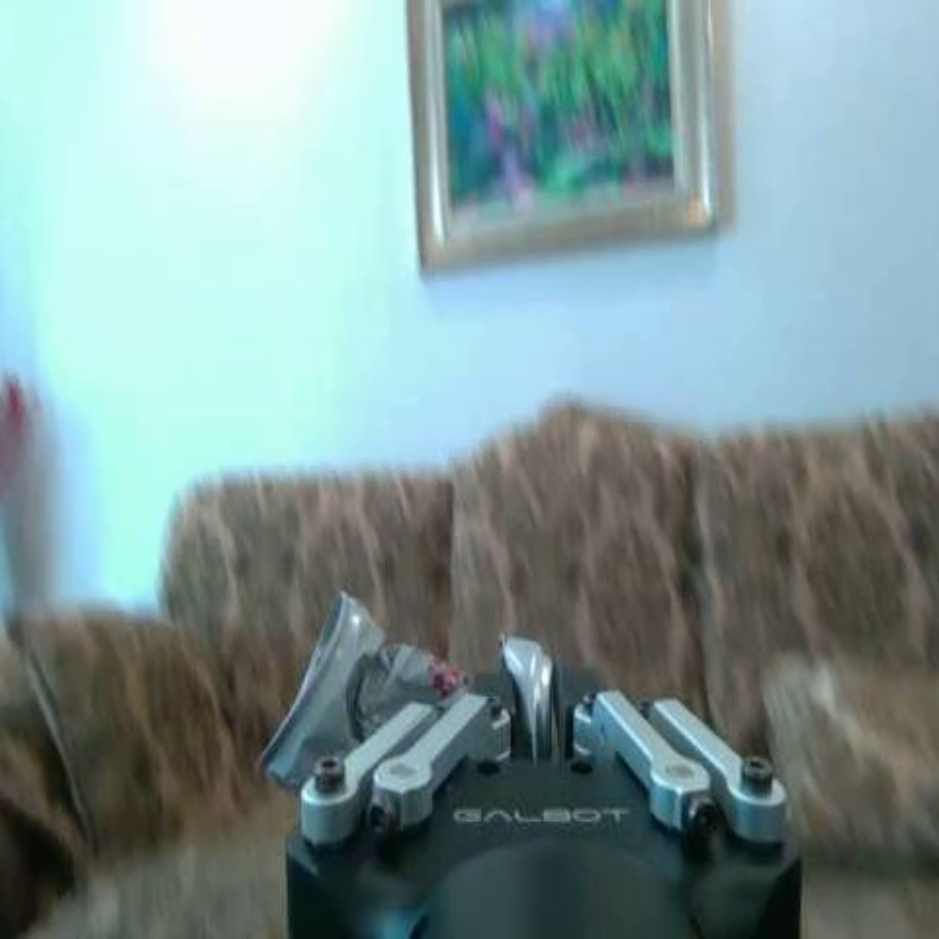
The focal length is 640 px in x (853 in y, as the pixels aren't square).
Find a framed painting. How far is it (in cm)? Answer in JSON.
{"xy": [562, 112], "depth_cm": 171.9}
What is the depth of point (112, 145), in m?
1.997
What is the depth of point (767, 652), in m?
1.261
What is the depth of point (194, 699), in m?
1.264
